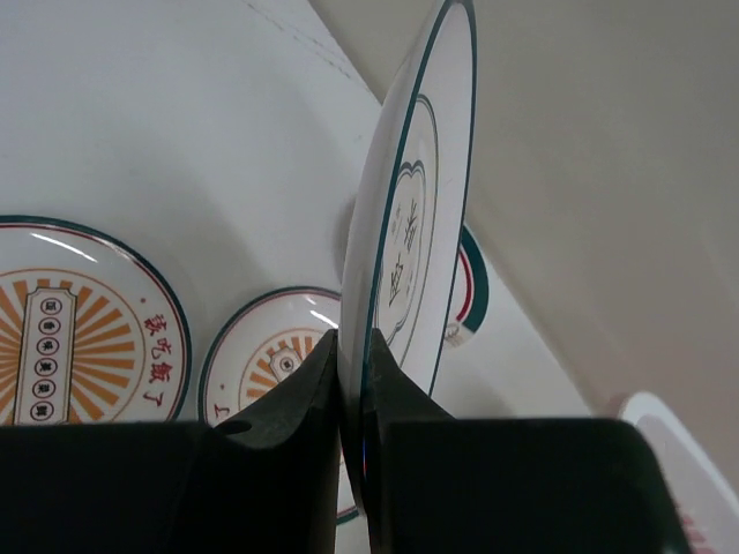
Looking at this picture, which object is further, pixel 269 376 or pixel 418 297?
pixel 269 376

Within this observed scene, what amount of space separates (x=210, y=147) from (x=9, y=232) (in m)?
0.161

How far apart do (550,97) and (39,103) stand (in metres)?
0.419

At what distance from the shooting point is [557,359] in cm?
55.5

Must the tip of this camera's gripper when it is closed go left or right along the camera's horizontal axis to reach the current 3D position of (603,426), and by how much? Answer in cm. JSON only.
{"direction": "right", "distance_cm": 2.3}

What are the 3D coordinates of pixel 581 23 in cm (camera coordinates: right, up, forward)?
(17.7, 21.7, 38.2)

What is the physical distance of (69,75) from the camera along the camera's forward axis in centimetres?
33.7

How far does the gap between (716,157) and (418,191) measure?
0.335m

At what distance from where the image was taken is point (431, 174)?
18.5 cm

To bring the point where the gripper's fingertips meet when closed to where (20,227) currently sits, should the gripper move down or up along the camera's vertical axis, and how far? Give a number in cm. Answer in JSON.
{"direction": "up", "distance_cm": 5.1}

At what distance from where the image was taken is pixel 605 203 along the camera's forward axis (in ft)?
1.450

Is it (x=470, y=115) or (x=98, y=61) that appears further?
(x=98, y=61)

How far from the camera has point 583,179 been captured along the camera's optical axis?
44.4cm

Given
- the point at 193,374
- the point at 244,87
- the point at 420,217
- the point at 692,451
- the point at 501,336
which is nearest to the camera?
the point at 420,217

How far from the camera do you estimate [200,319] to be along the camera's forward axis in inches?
12.92

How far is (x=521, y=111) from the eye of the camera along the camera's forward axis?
448 millimetres

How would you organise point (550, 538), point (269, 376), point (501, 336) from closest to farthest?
1. point (550, 538)
2. point (269, 376)
3. point (501, 336)

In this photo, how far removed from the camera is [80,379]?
0.896 feet

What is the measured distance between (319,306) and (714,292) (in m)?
0.366

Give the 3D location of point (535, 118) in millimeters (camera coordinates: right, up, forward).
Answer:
(160, 158, 443)

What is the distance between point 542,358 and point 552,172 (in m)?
0.218

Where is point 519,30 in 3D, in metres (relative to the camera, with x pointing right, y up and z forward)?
(0.135, 0.229, 0.414)

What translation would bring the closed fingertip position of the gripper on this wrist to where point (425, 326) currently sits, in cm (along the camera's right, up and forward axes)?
(3.0, -0.3, 6.7)

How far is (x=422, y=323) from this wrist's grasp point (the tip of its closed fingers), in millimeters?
69

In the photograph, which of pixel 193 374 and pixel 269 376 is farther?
pixel 269 376

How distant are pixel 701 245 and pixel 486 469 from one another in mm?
478

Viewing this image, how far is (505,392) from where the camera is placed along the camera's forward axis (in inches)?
18.96
